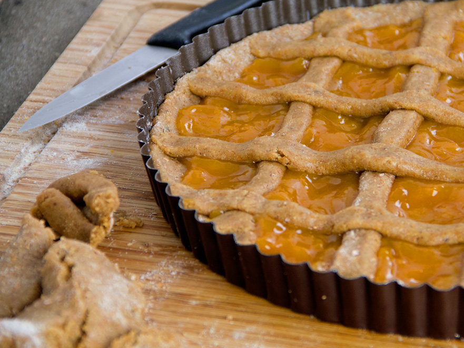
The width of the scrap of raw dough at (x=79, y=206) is 3 centimeters.
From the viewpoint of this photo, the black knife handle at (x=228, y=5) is 47 centimeters away.
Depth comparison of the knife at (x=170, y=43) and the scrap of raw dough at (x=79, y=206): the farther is the knife.
